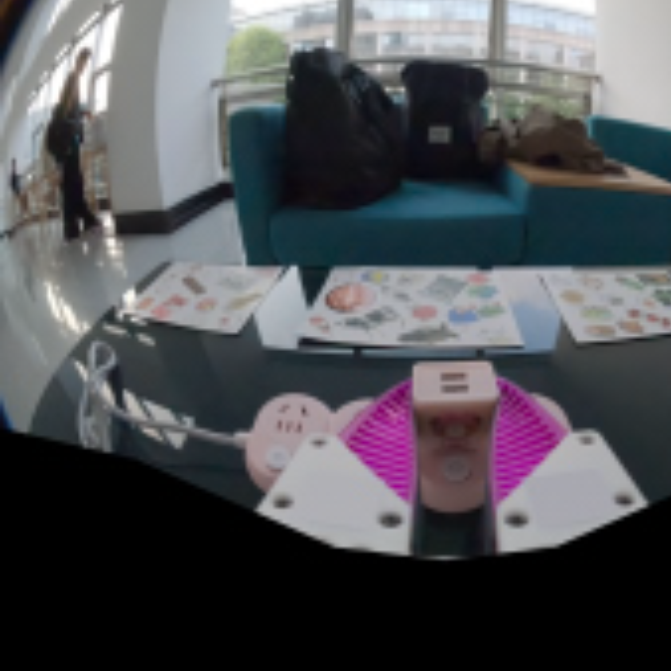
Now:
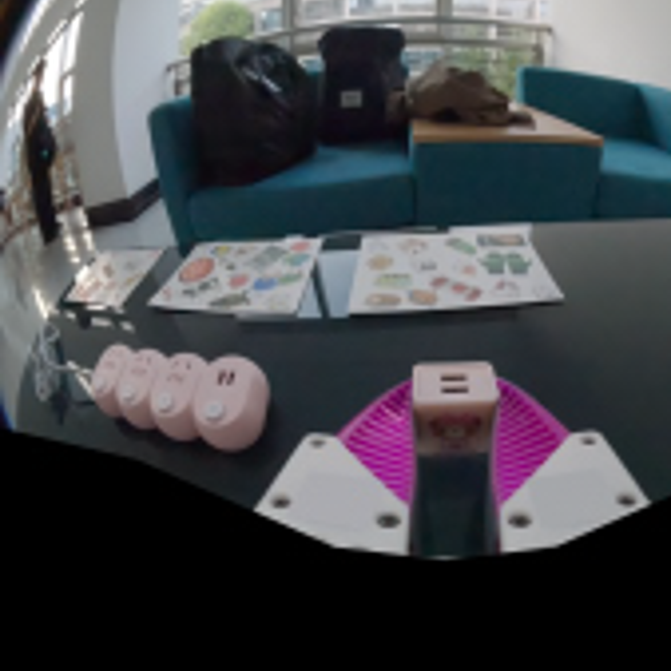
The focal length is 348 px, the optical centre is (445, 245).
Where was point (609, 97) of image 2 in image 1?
[667, 148]
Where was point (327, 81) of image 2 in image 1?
[412, 114]
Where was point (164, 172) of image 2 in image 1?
[243, 187]
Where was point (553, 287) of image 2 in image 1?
out of view
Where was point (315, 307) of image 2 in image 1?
[533, 339]
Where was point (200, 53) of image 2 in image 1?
[305, 61]
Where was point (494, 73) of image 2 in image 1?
hidden
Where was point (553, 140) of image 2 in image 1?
[645, 190]
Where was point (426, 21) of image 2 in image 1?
[480, 64]
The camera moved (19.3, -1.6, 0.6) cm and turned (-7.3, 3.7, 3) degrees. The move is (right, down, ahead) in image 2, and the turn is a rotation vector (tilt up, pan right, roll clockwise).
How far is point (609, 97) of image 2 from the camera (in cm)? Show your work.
In image 1: (667, 148)
Lens distortion: too large to triangulate
Estimated depth ≈ 133.2 cm
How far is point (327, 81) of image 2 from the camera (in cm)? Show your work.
In image 1: (412, 114)
Lens distortion: too large to triangulate
Estimated depth ≈ 103.9 cm
